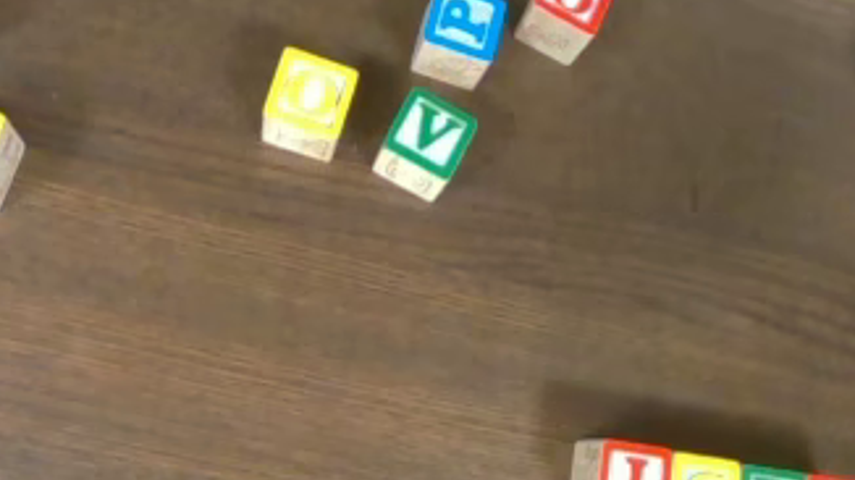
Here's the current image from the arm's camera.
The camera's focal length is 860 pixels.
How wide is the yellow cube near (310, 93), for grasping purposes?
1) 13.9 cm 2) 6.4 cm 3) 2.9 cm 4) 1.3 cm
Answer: 3
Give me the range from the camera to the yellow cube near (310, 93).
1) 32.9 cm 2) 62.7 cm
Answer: 1
